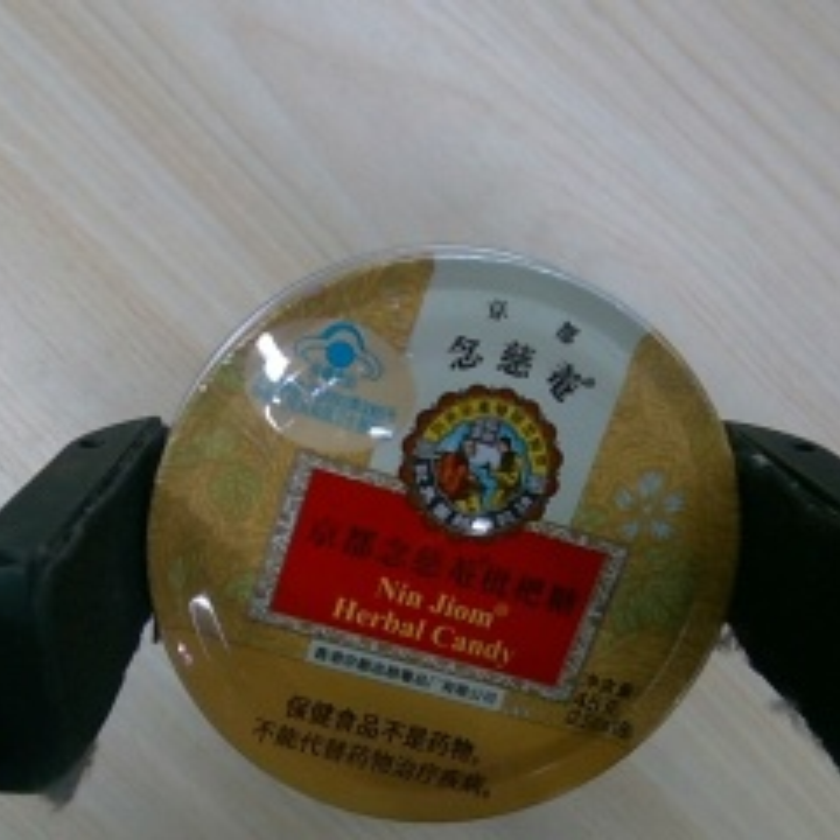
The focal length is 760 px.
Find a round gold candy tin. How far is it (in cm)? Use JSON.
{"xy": [446, 505], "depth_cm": 7.6}
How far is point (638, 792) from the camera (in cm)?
15.5
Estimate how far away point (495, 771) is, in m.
0.08
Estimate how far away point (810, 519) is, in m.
0.07
